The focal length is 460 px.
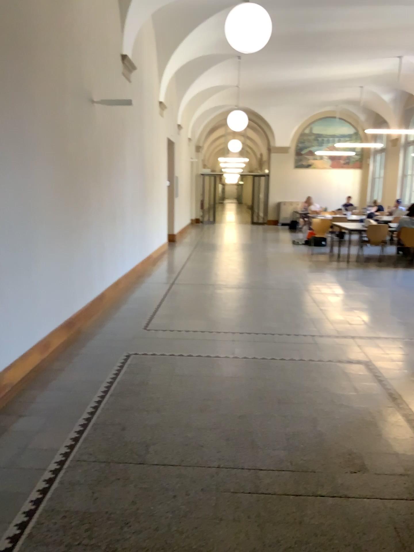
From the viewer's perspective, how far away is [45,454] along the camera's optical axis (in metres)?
2.55

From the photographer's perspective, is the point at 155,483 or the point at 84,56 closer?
the point at 155,483

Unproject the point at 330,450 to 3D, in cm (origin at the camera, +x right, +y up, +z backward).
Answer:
(70, -103, -265)

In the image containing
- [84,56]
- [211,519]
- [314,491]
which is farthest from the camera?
[84,56]

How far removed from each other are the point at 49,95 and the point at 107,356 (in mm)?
2253

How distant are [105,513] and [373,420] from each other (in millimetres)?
1773

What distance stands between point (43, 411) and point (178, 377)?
3.44 feet

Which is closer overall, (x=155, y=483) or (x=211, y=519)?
(x=211, y=519)

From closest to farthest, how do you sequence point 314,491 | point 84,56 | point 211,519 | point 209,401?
point 211,519 < point 314,491 < point 209,401 < point 84,56

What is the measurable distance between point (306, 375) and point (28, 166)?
8.79ft

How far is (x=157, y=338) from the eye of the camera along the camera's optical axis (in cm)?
453

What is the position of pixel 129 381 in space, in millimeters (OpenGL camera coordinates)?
(-583, -849, -3531)

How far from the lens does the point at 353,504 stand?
7.23 feet

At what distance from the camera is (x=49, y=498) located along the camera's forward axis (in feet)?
7.27

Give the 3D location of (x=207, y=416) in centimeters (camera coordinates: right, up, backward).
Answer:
(1, -95, -302)

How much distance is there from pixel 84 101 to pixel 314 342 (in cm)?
334

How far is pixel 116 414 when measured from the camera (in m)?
3.02

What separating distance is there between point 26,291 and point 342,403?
2437 millimetres

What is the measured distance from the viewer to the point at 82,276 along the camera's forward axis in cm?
485

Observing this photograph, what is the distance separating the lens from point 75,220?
457 cm

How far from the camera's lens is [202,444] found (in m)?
2.69

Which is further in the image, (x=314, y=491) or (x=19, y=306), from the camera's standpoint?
(x=19, y=306)

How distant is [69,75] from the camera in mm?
4316
